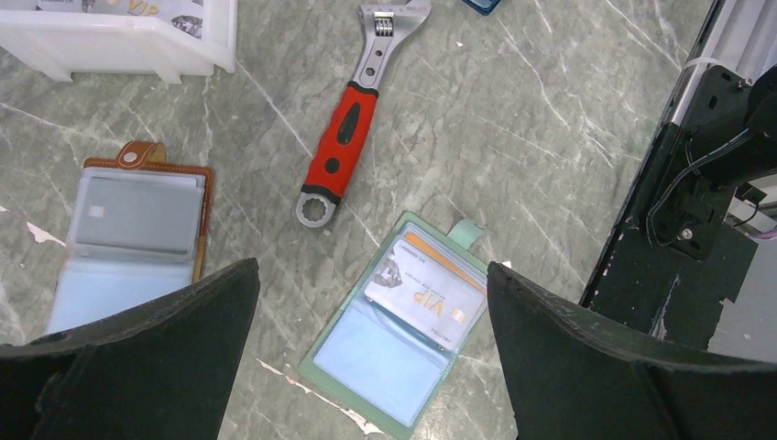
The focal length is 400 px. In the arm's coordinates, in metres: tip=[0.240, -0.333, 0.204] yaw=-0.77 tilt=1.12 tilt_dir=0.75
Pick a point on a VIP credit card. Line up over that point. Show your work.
VIP credit card: at (419, 286)
Going straight down, the gripper lands at: (356, 294)
Gap right in the picture: about 0.051 m
Gap up in the picture: about 0.008 m
Picture right, in the arm's axes = (cos(yaw), sin(yaw)) = (cos(-0.77), sin(-0.77)) = (0.718, -0.696)
Picture up, in the arm's axes = (-sin(yaw), cos(yaw)) = (0.696, 0.718)
Move = gap right * picture right + gap up * picture up = 0.051 * (0.718, -0.696) + 0.008 * (0.696, 0.718) = (0.042, -0.030) m
Goal = tip + move = (0.240, -0.333) + (0.042, -0.030) = (0.282, -0.363) m
Length of the move = sqrt(0.042^2 + (-0.030)^2) = 0.052 m
Lined up before moving (within 0.02 m)? 0.052 >= 0.02, so no
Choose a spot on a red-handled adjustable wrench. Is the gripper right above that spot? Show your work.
Red-handled adjustable wrench: at (392, 20)
Going straight down, the gripper lands at: (356, 294)
Gap right in the picture: about 0.026 m
Gap up in the picture: about 0.251 m
Picture right, in the arm's axes = (cos(yaw), sin(yaw)) = (cos(-0.77), sin(-0.77)) = (0.718, -0.696)
Picture up, in the arm's axes = (-sin(yaw), cos(yaw)) = (0.696, 0.718)
Move = gap right * picture right + gap up * picture up = 0.026 * (0.718, -0.696) + 0.251 * (0.696, 0.718) = (0.193, 0.162) m
Goal = tip + move = (0.240, -0.333) + (0.193, 0.162) = (0.433, -0.171) m
Length of the move = sqrt(0.193^2 + 0.162^2) = 0.252 m
Lined up (within 0.02 m)? 0.252 >= 0.02, so no
